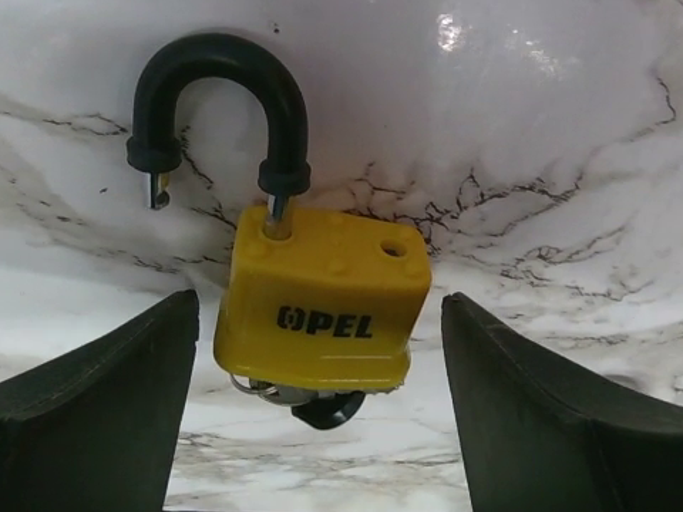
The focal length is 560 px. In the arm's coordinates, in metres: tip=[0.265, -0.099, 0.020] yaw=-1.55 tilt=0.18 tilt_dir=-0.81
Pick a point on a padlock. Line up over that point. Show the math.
Padlock: at (325, 297)
Where the gripper would land: (318, 304)
Offset right in the picture ≈ 0.000 m
Offset up in the picture ≈ 0.024 m
Picture right, in the arm's axes = (cos(yaw), sin(yaw)) = (cos(-1.55), sin(-1.55)) = (0.021, -1.000)
Picture up, in the arm's axes = (-sin(yaw), cos(yaw)) = (1.000, 0.021)
Move = offset right * picture right + offset up * picture up = 0.000 * (0.021, -1.000) + 0.024 * (1.000, 0.021) = (0.024, 0.001) m
New position = tip + move = (0.265, -0.099) + (0.024, 0.001) = (0.289, -0.098) m
Length of the move = sqrt(0.024^2 + 0.001^2) = 0.024 m
Lined up to begin with (within 0.02 m)? 0.024 >= 0.02, so no
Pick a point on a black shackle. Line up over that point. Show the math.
Black shackle: at (204, 56)
Where the gripper would land: (318, 304)
Offset right in the picture ≈ -0.019 m
Offset up in the picture ≈ 0.071 m
Picture right, in the arm's axes = (cos(yaw), sin(yaw)) = (cos(-1.55), sin(-1.55)) = (0.021, -1.000)
Picture up, in the arm's axes = (-sin(yaw), cos(yaw)) = (1.000, 0.021)
Move = offset right * picture right + offset up * picture up = -0.019 * (0.021, -1.000) + 0.071 * (1.000, 0.021) = (0.071, 0.020) m
New position = tip + move = (0.265, -0.099) + (0.071, 0.020) = (0.336, -0.079) m
Length of the move = sqrt(0.071^2 + 0.020^2) = 0.074 m
Lined up to begin with (within 0.02 m)? 0.074 >= 0.02, so no
